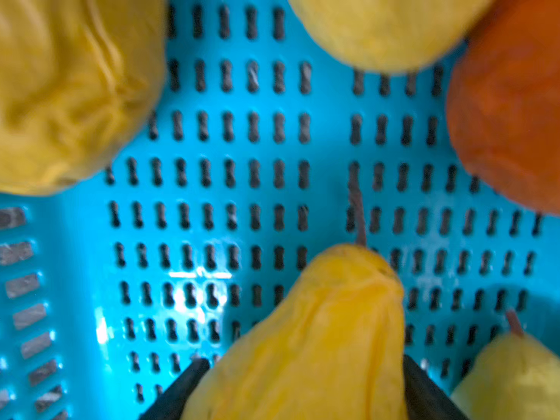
If the image is given a quarter turn clockwise, would the yellow bumpy fruit near [51, 70] end up below or above the smooth yellow pear-shaped fruit near [382, 35]?
a: above
b: below
a: above
Taking x as the pixel column, increasing rightward, which object would argmax over x return: the yellow bumpy fruit near [51, 70] or the smooth yellow pear-shaped fruit near [382, 35]?
a: the smooth yellow pear-shaped fruit
b: the yellow bumpy fruit
a: the smooth yellow pear-shaped fruit
